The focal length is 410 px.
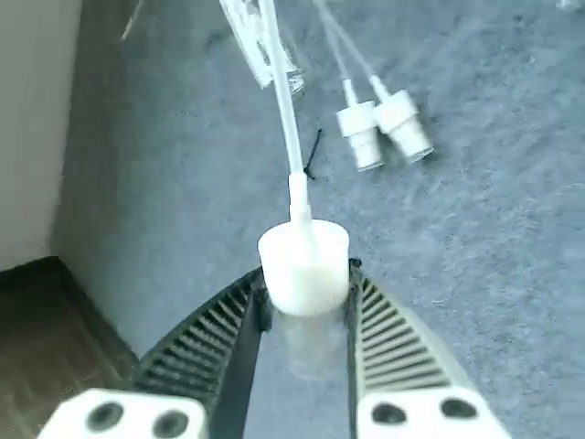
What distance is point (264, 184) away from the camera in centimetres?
33.7

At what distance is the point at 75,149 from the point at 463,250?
45.0cm

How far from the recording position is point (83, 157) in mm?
492

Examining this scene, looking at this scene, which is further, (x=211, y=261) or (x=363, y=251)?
(x=211, y=261)

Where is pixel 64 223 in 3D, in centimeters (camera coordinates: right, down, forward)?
(-31.1, 0.6, 57.1)

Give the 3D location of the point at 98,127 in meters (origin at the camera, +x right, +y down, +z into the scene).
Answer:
(-0.212, -0.101, 0.456)

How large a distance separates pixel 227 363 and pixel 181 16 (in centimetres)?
32.8

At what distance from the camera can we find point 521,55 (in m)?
0.211

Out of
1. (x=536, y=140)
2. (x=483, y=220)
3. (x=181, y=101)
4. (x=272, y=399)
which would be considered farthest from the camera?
(x=272, y=399)

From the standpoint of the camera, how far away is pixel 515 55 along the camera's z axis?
21.3 cm

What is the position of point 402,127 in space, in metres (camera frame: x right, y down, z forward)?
(0.065, -0.053, 0.241)

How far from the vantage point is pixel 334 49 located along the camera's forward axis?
27.0 centimetres

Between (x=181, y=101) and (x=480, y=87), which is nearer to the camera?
(x=480, y=87)

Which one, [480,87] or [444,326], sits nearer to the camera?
[480,87]

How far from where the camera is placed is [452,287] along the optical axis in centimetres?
26.7

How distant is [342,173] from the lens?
291 mm

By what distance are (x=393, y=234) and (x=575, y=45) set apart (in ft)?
0.467

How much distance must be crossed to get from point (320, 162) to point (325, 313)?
0.636ft

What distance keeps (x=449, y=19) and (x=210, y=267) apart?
11.46 inches

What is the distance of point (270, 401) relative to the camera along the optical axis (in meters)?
0.411

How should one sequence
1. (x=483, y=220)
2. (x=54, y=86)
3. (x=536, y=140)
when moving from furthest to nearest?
1. (x=54, y=86)
2. (x=483, y=220)
3. (x=536, y=140)

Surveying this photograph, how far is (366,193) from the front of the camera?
28.4 cm

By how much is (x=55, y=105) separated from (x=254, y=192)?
29.0 centimetres
